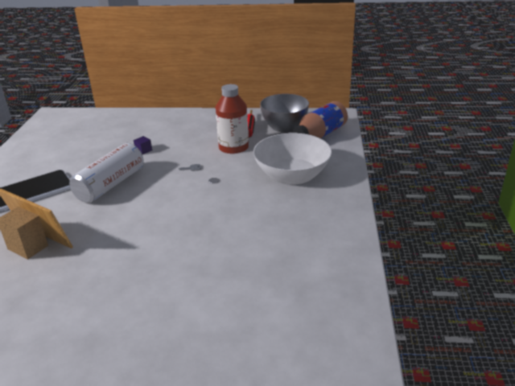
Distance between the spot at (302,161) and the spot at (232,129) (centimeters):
14.4 cm
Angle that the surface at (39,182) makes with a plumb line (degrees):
90°
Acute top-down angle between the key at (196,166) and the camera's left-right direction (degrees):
7°
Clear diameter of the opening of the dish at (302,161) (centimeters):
13.3 cm
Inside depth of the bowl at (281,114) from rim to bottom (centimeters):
4.9 cm
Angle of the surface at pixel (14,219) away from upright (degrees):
90°
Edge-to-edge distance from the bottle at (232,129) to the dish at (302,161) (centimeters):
5.3 cm
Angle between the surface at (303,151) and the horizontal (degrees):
54°
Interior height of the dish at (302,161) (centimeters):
4.0 cm
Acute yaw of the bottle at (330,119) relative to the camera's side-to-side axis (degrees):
47°
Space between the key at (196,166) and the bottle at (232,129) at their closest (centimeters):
6.4 cm
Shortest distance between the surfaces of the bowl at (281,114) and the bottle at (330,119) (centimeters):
0.7 cm
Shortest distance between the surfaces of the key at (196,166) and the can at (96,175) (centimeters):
6.3 cm
